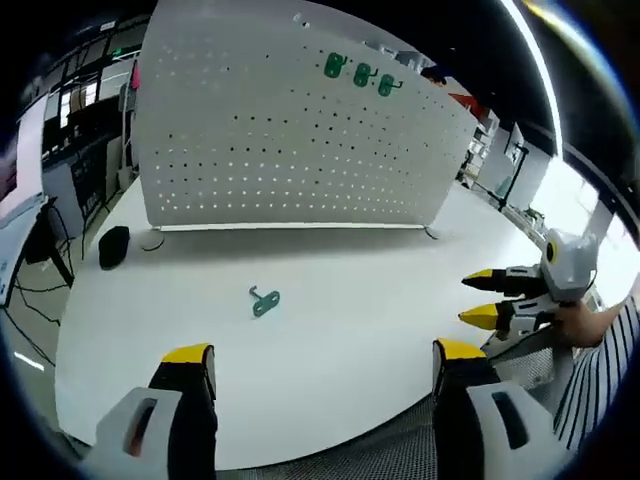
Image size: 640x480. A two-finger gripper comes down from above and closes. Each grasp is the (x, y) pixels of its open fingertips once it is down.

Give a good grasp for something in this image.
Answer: [[254, 294], [277, 319]]

